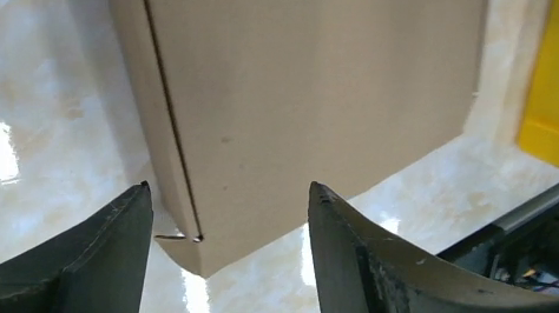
The TCP must translate sideways to align with the cardboard at x=302, y=27, by 30 millimetres right.
Measured along the approach axis, the fingertips are short of the yellow tray at x=558, y=127 by 161 millimetres.
The left/right displacement of the yellow tray at x=558, y=127 relative to the tool tip is 263 millimetres right.
Looking down the gripper's axis, the fingertips are behind the cardboard at x=302, y=27 by 78 millimetres.
